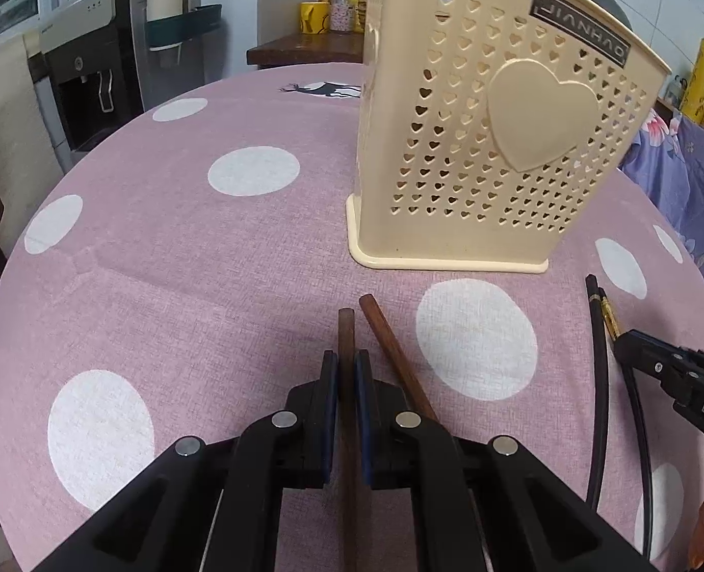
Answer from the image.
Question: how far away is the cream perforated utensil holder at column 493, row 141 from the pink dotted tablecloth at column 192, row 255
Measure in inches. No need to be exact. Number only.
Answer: 6

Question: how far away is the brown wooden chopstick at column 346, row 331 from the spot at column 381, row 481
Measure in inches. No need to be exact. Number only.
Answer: 3

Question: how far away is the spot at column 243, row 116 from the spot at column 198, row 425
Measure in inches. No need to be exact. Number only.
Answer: 11

